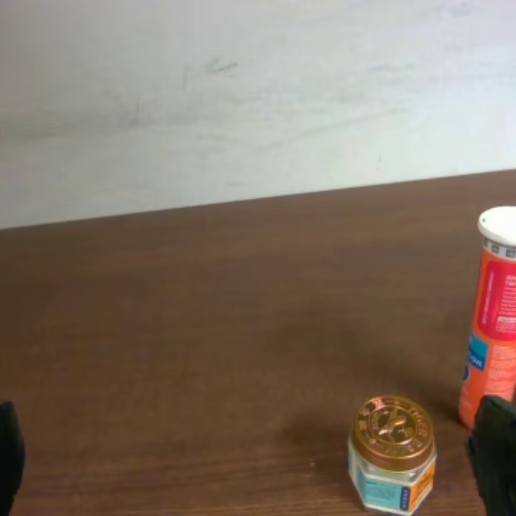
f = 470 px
Question: To list the white cap located at <515, 227> after the small gold-lidded jar located at <390, 437> when naming things across the image from one edge to the other, which edge, left or right, do you begin at?
Answer: Left

Question: Which should a helper touch first if told to work through the objects from right to left in this photo, the small gold-lidded jar located at <390, 437> or the white cap located at <515, 227>?
Answer: The white cap

